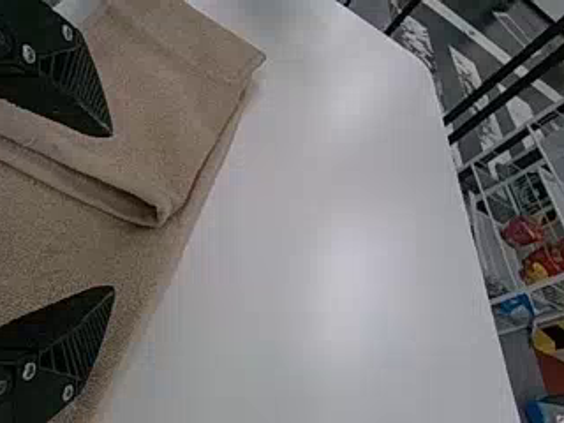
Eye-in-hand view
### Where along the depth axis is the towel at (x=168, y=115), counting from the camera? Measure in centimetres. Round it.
Somewhere near 36 cm.

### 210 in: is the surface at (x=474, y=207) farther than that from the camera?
No

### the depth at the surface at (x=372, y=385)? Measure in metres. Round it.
It's roughly 0.34 m from the lens.

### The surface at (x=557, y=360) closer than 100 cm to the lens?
No

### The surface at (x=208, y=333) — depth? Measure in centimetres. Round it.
Roughly 28 cm.

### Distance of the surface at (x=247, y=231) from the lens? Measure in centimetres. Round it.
Depth: 35 cm.

